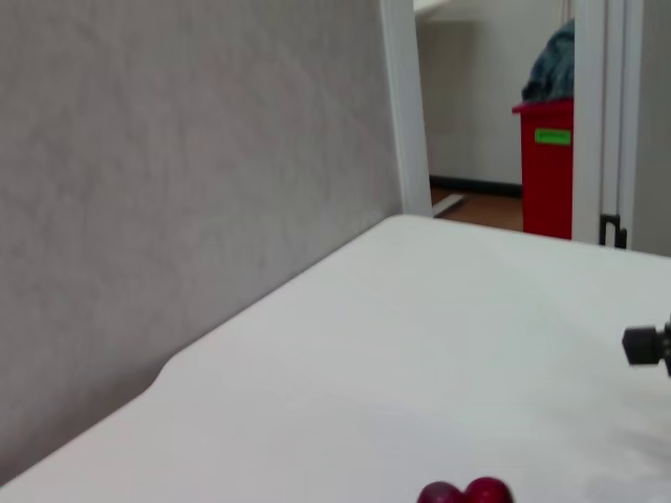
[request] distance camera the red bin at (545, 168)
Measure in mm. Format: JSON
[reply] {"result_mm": 1526}
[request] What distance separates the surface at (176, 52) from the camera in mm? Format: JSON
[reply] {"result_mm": 629}
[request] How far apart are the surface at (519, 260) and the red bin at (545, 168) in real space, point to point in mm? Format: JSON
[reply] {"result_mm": 874}
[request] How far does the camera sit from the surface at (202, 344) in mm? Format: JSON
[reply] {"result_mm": 684}
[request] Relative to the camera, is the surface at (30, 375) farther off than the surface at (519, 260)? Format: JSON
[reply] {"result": false}
